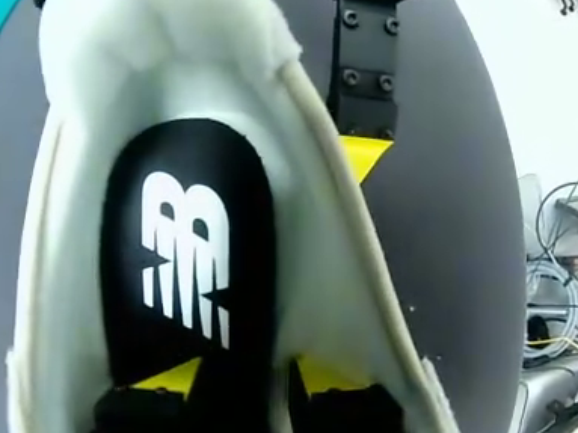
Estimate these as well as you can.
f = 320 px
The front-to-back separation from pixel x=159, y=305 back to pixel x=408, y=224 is 2.6 cm.
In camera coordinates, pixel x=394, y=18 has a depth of 9.0 cm.
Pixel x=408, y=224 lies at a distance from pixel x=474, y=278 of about 4.9 cm.
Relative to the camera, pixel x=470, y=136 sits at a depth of 16.3 cm.
